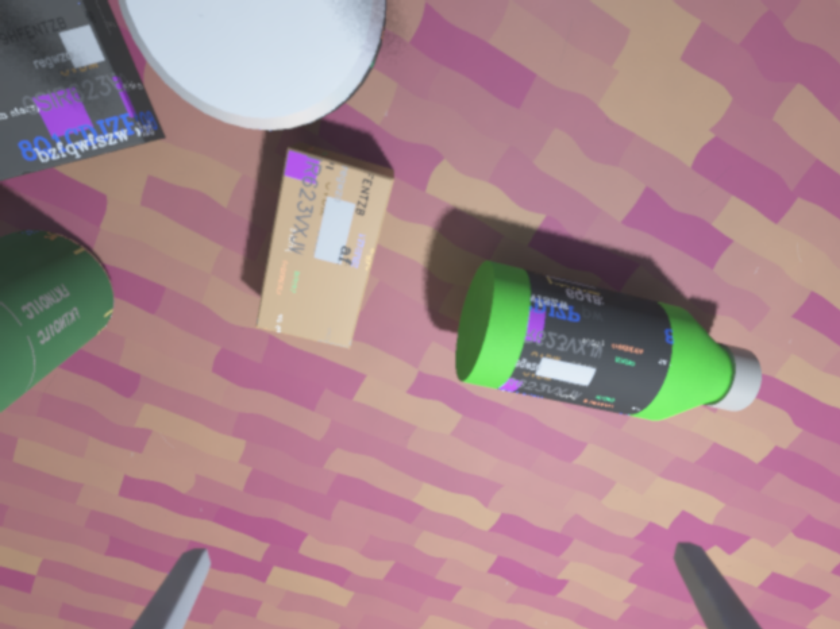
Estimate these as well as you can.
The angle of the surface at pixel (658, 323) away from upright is 32°.
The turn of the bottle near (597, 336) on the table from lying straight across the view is 14°.
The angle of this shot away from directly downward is 23°.
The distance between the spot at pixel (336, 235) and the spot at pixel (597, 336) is 110 mm.
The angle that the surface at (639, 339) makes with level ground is 37°.
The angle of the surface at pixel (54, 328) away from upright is 0°.
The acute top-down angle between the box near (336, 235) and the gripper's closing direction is 72°.
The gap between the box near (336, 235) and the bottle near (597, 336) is 47 mm.
